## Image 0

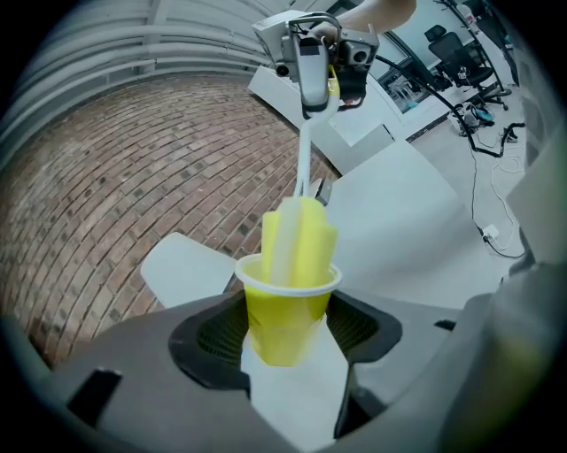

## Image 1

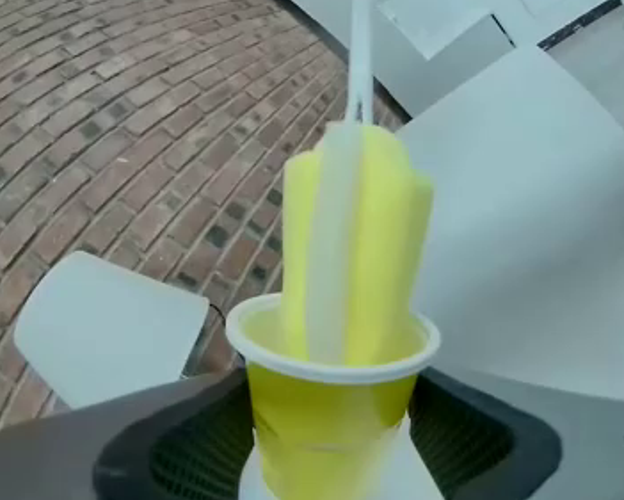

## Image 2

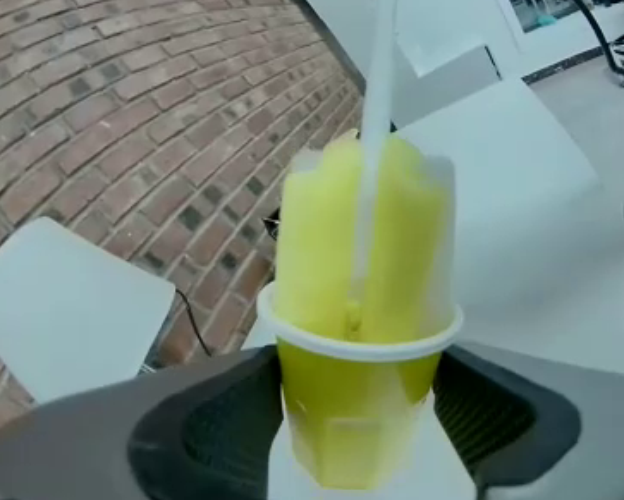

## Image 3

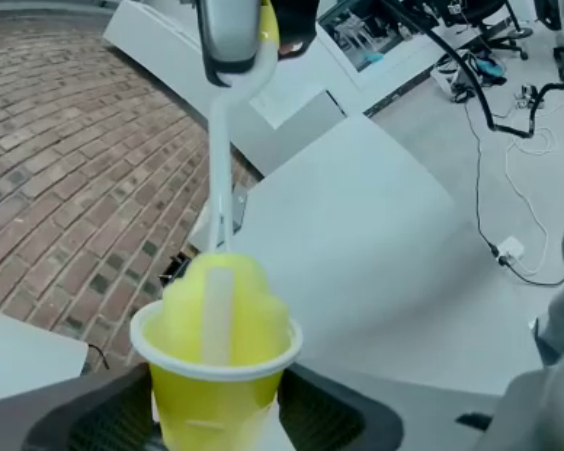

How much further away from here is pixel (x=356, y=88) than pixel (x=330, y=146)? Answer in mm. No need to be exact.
Close to 1625mm.
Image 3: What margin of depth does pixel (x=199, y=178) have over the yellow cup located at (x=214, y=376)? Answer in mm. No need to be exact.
That's about 892mm.
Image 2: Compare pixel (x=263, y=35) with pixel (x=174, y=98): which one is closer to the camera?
Pixel (x=174, y=98), by the look of it.
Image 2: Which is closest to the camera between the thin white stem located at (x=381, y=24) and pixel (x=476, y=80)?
It looks like the thin white stem located at (x=381, y=24) is nearer.
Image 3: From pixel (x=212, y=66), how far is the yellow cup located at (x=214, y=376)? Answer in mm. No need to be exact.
Close to 129mm.
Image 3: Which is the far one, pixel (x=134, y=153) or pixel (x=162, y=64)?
Pixel (x=162, y=64), I'd say.
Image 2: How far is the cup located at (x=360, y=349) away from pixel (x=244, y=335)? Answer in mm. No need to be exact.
~522mm
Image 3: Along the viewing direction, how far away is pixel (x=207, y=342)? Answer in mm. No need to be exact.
Estimated at 57mm.
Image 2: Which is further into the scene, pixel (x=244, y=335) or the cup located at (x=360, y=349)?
It's pixel (x=244, y=335).
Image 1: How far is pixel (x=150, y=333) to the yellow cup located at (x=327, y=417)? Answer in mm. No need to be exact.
About 227mm.
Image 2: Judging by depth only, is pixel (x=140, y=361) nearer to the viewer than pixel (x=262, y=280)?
yep
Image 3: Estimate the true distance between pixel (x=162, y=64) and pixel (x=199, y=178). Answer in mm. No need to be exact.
That's roughly 739mm.
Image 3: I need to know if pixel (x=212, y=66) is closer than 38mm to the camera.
nope
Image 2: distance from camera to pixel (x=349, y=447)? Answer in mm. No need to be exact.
76mm or so.
